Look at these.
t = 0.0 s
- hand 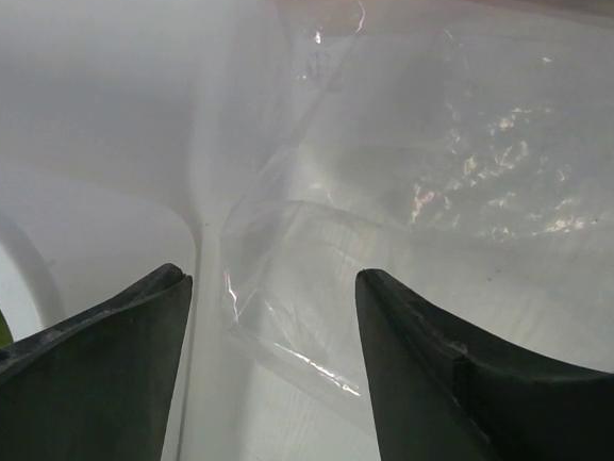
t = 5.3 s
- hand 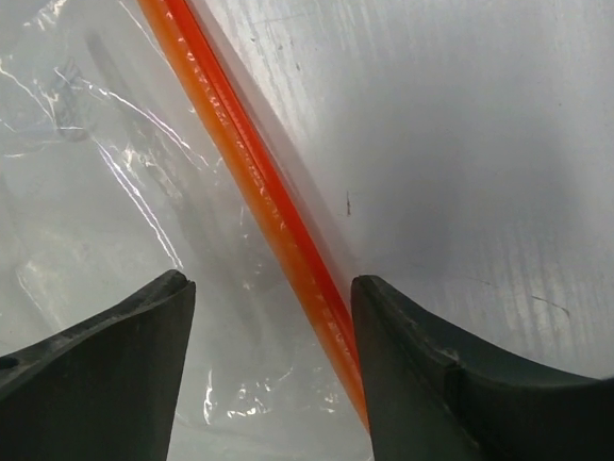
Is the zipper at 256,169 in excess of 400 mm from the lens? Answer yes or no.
no
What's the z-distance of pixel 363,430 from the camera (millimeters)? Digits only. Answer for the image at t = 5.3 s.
183
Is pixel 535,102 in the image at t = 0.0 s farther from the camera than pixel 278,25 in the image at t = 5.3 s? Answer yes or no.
yes
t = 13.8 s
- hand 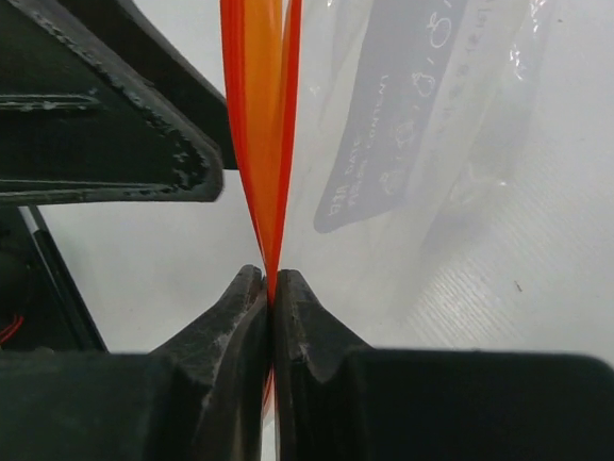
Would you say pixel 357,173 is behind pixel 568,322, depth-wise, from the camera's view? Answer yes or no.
yes
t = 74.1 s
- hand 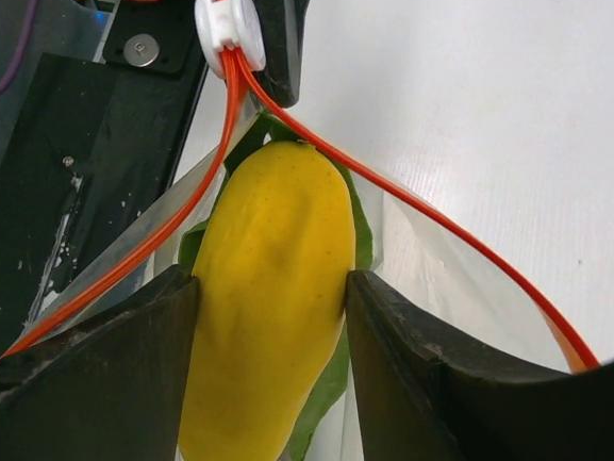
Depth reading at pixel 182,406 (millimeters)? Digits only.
129
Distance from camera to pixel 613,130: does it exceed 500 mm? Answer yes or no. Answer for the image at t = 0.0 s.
no
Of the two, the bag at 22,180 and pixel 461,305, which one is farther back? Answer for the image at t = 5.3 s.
bag at 22,180
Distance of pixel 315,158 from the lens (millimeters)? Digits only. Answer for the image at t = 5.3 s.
149
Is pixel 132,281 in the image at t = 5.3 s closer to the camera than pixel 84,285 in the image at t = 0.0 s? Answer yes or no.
no
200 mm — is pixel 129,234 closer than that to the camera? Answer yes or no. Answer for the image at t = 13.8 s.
no
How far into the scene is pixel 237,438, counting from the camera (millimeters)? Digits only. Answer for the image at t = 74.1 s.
135
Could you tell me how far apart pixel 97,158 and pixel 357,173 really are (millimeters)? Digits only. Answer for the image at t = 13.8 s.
290
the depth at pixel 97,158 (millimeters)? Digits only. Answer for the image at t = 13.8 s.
111
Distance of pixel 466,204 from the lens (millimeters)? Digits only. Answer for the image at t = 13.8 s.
359
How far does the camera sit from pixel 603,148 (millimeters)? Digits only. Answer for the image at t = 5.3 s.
128
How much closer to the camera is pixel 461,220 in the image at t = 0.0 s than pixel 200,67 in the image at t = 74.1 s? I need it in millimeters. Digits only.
128
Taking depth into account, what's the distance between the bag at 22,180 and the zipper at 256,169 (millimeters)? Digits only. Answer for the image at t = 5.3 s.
108
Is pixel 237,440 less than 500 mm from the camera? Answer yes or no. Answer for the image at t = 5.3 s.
yes
